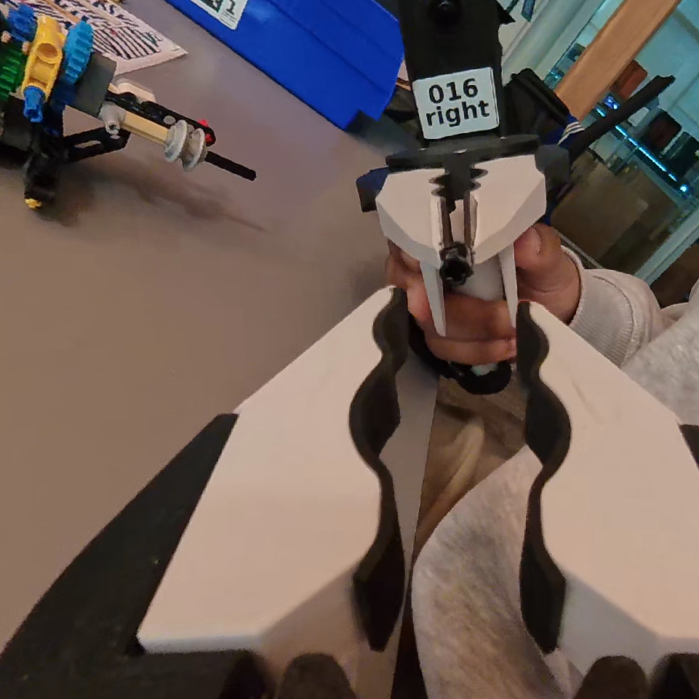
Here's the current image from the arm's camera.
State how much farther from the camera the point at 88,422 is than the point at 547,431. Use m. 0.094
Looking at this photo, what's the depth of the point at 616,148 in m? 4.627
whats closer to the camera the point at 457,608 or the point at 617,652 point at 617,652
